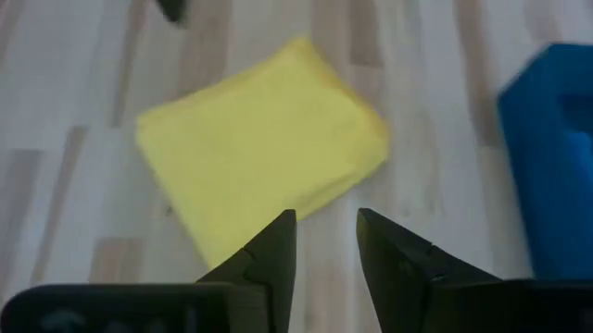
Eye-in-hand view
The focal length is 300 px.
estimated depth of the spot at (341, 45): 33 centimetres.
the spot at (460, 240) depth estimate: 28 centimetres.
which nearer the spot at (386, 314) or the spot at (359, 202): The spot at (386, 314).
3D distance between the spot at (309, 107) and the spot at (567, 60): 25 centimetres.
3D distance between the spot at (386, 314) and the spot at (359, 202): 20 centimetres.
the spot at (31, 188) camera range: 26 centimetres.
the spot at (309, 107) camera distance: 30 centimetres.
Euclidean distance the spot at (460, 240) to the spot at (341, 45): 23 centimetres.
